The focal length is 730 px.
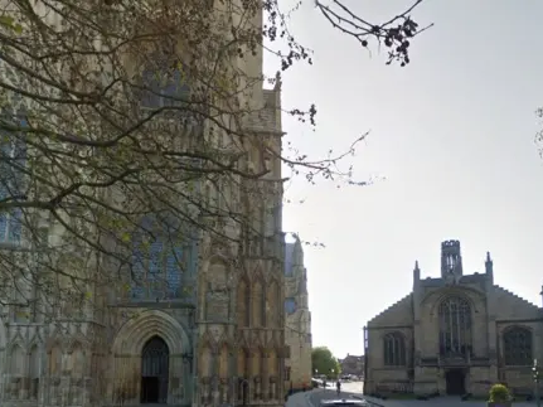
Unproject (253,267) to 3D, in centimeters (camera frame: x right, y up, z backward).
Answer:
(-65, -236, -2691)

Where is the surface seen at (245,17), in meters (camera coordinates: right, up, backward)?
(-0.35, 2.46, -9.66)

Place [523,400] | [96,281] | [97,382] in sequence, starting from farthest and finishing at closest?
[523,400], [97,382], [96,281]

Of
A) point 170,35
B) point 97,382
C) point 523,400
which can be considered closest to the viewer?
point 170,35

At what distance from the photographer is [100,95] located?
23.5 ft

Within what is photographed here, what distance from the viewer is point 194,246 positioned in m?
26.6

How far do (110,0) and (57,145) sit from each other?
4570 millimetres

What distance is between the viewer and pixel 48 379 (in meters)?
24.3

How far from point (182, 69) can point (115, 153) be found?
127 centimetres

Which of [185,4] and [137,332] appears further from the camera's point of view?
[137,332]

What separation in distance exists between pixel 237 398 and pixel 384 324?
38.2 metres

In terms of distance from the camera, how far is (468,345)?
5868 centimetres

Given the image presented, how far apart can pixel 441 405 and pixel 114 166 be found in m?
42.8

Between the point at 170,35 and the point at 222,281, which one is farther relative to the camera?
the point at 222,281

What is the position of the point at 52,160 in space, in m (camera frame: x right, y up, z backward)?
(-2.44, 0.48, -8.18)

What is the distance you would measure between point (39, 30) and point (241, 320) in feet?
64.2

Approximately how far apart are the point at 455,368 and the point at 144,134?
54048 millimetres

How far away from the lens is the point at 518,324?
58606mm

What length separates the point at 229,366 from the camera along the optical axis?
2561 centimetres

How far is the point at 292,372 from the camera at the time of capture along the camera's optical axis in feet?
260

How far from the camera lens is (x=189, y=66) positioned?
8.75 meters

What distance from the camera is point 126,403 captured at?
2608 centimetres

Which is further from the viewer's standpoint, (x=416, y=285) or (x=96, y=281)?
(x=416, y=285)
